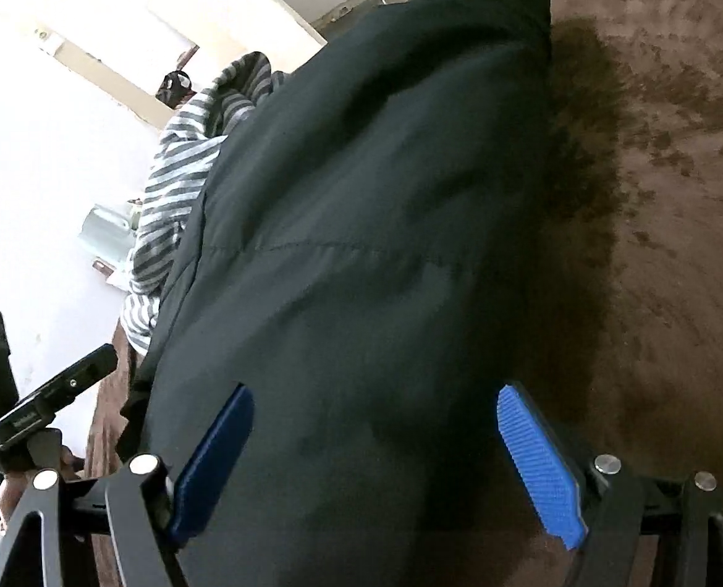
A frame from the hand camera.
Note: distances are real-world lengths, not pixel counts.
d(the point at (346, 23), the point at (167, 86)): 241 cm
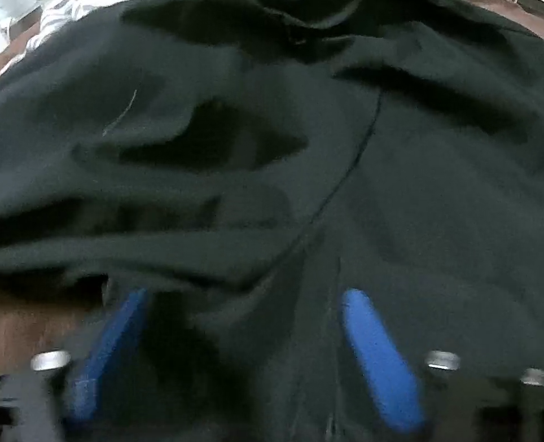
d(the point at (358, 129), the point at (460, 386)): 15 cm
